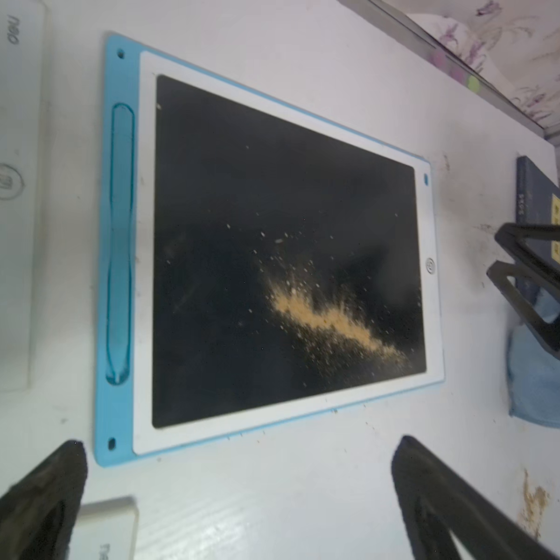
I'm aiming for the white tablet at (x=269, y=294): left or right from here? My answer: right.
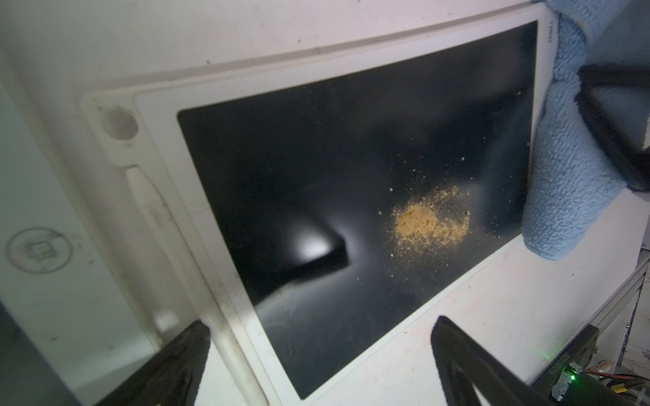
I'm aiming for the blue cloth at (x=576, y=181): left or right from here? My answer: right.
